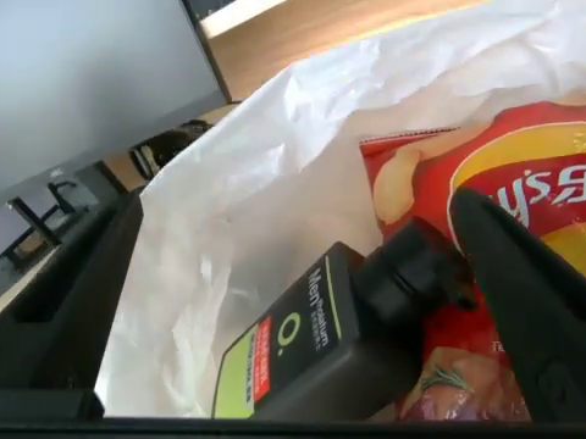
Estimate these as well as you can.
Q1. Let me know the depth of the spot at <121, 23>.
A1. 0.385 meters

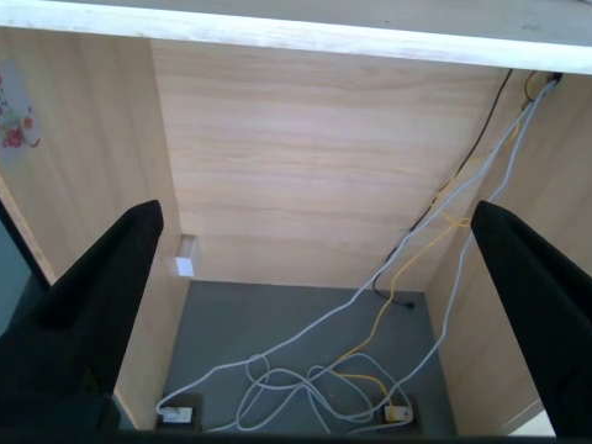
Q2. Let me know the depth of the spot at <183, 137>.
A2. 0.886 meters

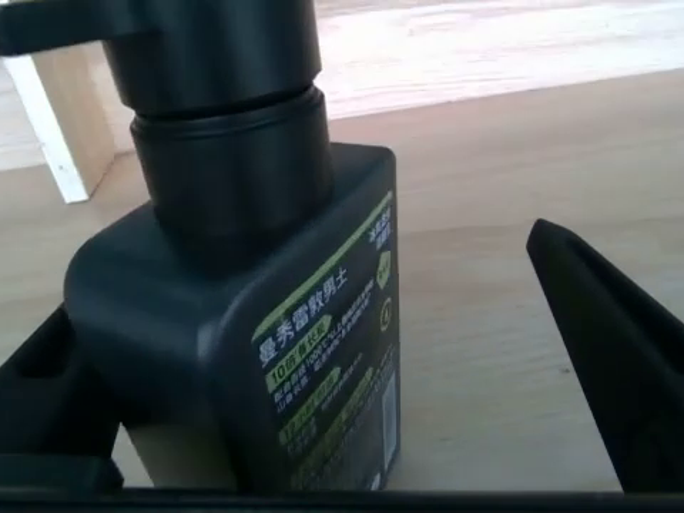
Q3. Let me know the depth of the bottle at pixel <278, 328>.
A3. 0.075 meters

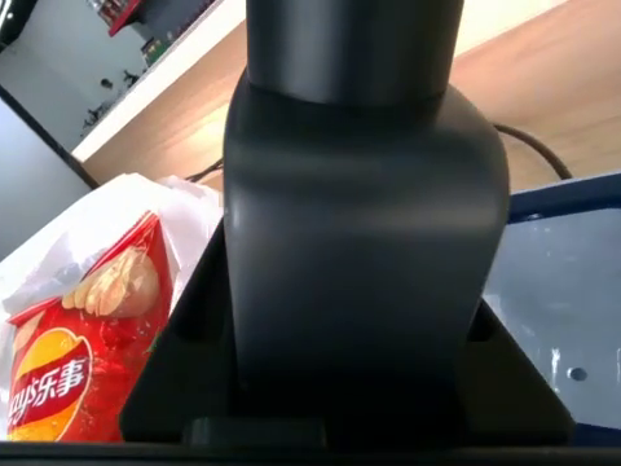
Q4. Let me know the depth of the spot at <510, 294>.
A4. 0.165 meters

